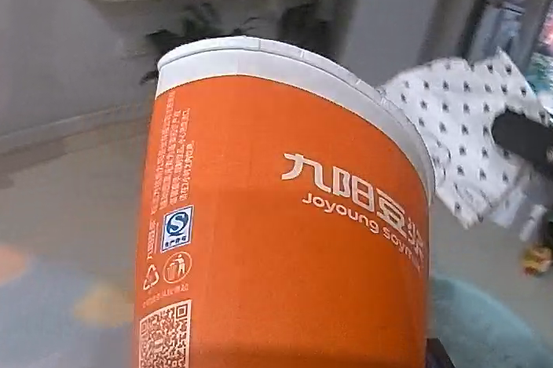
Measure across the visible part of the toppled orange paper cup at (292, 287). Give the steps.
Real size ~ 6.0 cm
Endpoints: (135, 278), (426, 295)
Apparent size = sqrt((426 - 135)**2 + (295 - 278)**2) = 291 px
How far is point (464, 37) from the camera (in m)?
2.828
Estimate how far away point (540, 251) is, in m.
1.107
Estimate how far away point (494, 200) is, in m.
0.214
